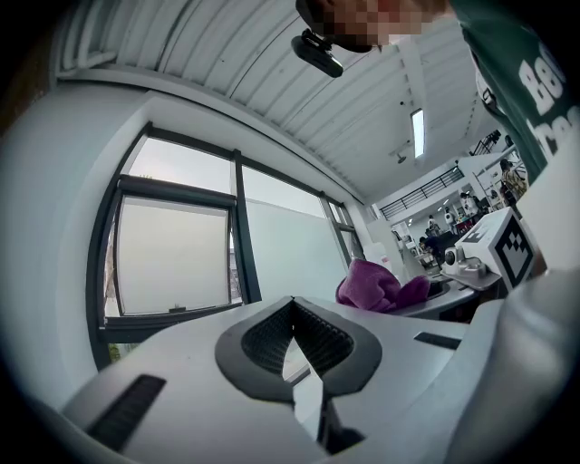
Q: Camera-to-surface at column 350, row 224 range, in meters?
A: approximately 2.80 metres
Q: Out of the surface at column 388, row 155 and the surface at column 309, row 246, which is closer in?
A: the surface at column 309, row 246
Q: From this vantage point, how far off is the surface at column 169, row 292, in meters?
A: approximately 0.66 metres
